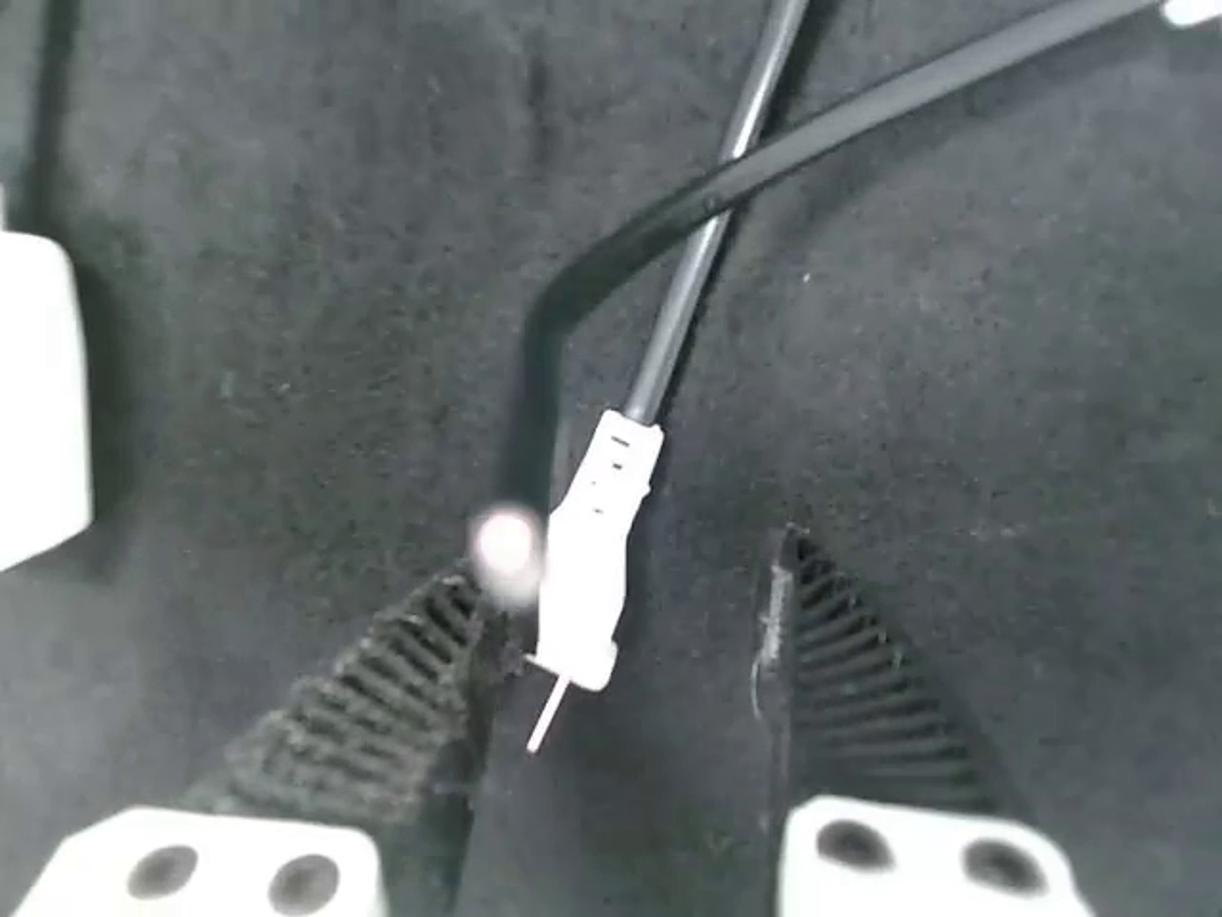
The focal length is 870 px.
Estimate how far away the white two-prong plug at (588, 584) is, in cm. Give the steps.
Physical size ≈ 1.3 cm
Endpoints: (545, 575), (625, 593)
Apparent size = √((625 - 545)² + (593 - 575)²) = 82 px
Distance = focal length × physical size / apparent size = 870 × 1.3 / 82 = 13.8 cm
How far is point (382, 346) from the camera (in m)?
0.131
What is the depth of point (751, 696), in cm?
13.9
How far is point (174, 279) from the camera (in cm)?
13.2
